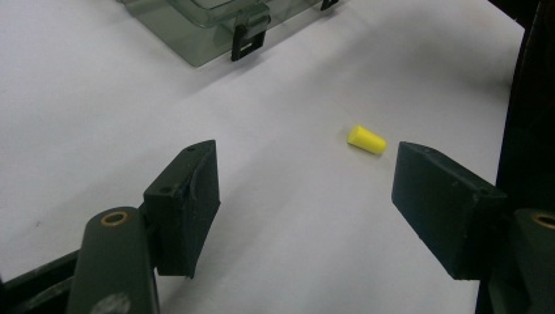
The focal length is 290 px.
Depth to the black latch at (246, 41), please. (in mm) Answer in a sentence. The black latch at (246, 41) sits 176 mm from the camera.
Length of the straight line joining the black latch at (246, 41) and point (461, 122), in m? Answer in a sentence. The black latch at (246, 41) and point (461, 122) are 0.198 m apart.
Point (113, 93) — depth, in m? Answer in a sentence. From the viewpoint of this photo, point (113, 93) is 0.145 m away.
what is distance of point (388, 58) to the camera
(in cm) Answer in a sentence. In this image, the depth of point (388, 58) is roughly 25.5 cm.
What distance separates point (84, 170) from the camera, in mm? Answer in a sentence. From the viewpoint of this photo, point (84, 170) is 123 mm away.
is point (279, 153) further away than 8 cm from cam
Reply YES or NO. YES.
